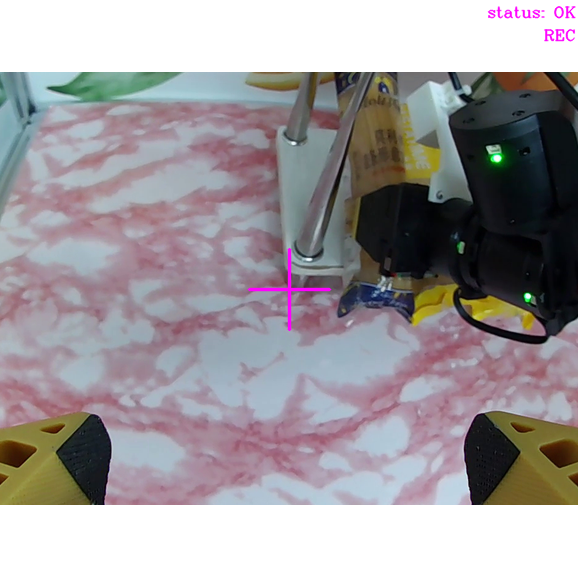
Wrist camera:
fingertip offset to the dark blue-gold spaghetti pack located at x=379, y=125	Right 102 millimetres, up 12 millimetres and forward 294 millimetres.
